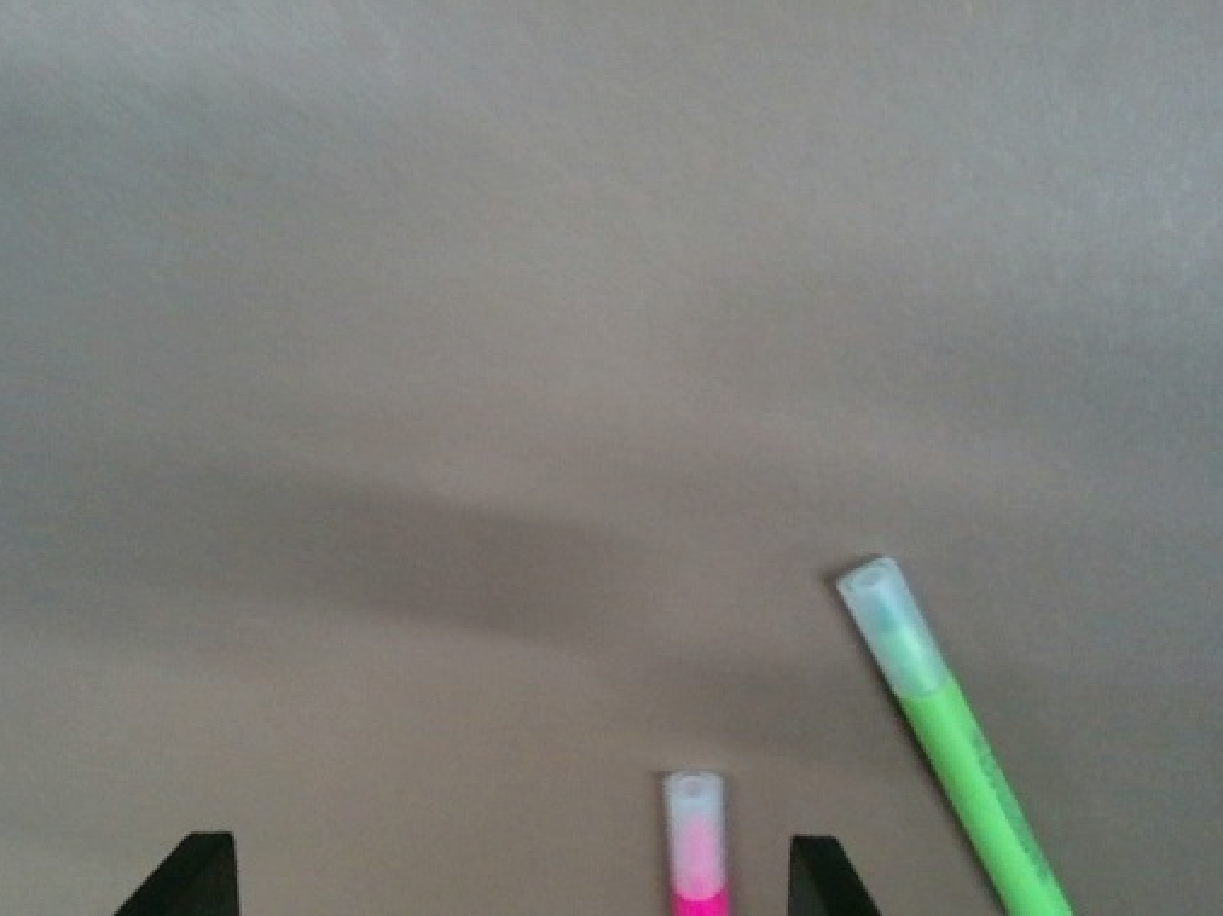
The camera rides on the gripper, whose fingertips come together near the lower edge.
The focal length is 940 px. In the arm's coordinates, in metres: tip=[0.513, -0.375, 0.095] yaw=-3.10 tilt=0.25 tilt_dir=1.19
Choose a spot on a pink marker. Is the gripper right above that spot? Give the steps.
Pink marker: pixel (697, 842)
Where the gripper would land: (573, 647)
Offset right in the picture ≈ 0.035 m
Offset up in the picture ≈ -0.063 m
Picture right, in the arm's axes = (cos(yaw), sin(yaw)) = (cos(-3.10), sin(-3.10)) = (-0.999, -0.042)
Picture up, in the arm's axes = (-sin(yaw), cos(yaw)) = (0.042, -0.999)
Move = offset right × picture right + offset up × picture up = 0.035 × (-0.999, -0.042) + (-0.063) × (0.042, -0.999) = (-0.038, 0.061) m
New position = tip + move = (0.513, -0.375) + (-0.038, 0.061) = (0.475, -0.314) m
Distance to move = √((-0.038)² + 0.061²) = 0.072 m
Lined up (within 0.02 m)? 0.072 ≥ 0.02, so no
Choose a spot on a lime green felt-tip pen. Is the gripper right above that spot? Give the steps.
Lime green felt-tip pen: pixel (873, 590)
Where the gripper would land: (573, 647)
Offset right in the picture ≈ 0.079 m
Offset up in the picture ≈ 0.021 m
Picture right, in the arm's axes = (cos(yaw), sin(yaw)) = (cos(-3.10), sin(-3.10)) = (-0.999, -0.042)
Picture up, in the arm's axes = (-sin(yaw), cos(yaw)) = (0.042, -0.999)
Move = offset right × picture right + offset up × picture up = 0.079 × (-0.999, -0.042) + 0.021 × (0.042, -0.999) = (-0.078, -0.024) m
New position = tip + move = (0.513, -0.375) + (-0.078, -0.024) = (0.435, -0.399) m
Distance to move = √((-0.078)² + (-0.024)²) = 0.082 m
Lined up (within 0.02 m)? 0.082 ≥ 0.02, so no
